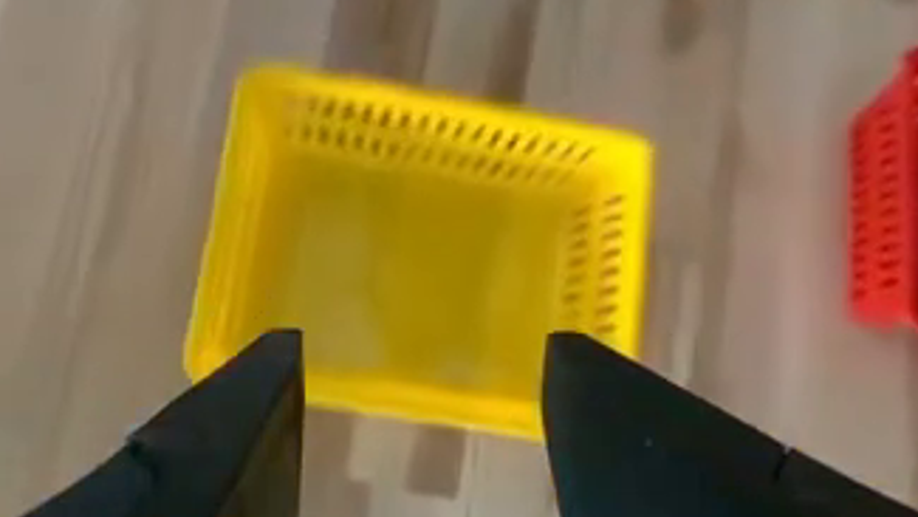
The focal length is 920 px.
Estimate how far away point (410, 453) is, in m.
0.358
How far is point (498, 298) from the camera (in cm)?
37.5
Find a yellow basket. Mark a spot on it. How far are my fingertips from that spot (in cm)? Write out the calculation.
Where the fingertips would meet: at (441, 377), depth ≈ 11.0 cm
Yellow basket: at (427, 235), depth ≈ 37.7 cm
Ahead = object depth - fingertip depth = 37.7 - 11.0 = 26.7 cm
Right of the fingertips ≈ 1.9 cm
Down from the fingertips ≈ -1.2 cm
Total distance = √(ahead² + right² + down²) = √(26.7² + 1.9² + (-1.2)²) = 26.8 cm
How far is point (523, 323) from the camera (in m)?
0.374
